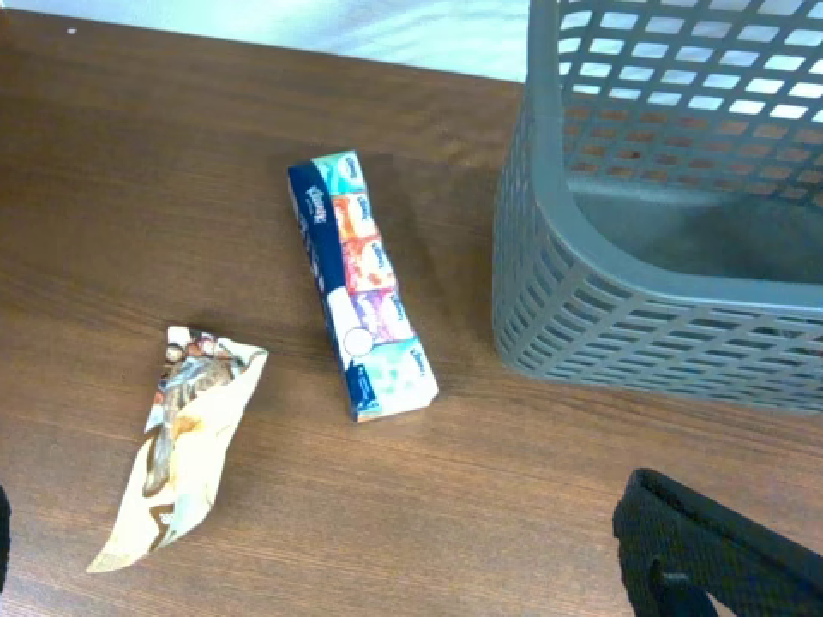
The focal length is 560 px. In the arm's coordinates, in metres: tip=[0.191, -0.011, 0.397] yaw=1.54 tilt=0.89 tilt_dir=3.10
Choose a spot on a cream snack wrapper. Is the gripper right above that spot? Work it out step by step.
Cream snack wrapper: pixel (213, 365)
Spot straight below the gripper: (328, 555)
Gap right in the picture: about -0.103 m
Gap up in the picture: about 0.147 m
Picture right, in the arm's axes = (cos(yaw), sin(yaw)) = (cos(1.54), sin(1.54)) = (0.031, 1.000)
Picture up, in the arm's axes = (-sin(yaw), cos(yaw)) = (-1.000, 0.031)
Move = gap right * picture right + gap up * picture up = -0.103 * (0.031, 1.000) + 0.147 * (-1.000, 0.031) = (-0.150, -0.098) m
New position = tip + move = (0.191, -0.011) + (-0.150, -0.098) = (0.041, -0.109) m
Length of the move = sqrt((-0.150)^2 + (-0.098)^2) = 0.179 m
Lined up (within 0.02 m)? 0.179 >= 0.02, so no
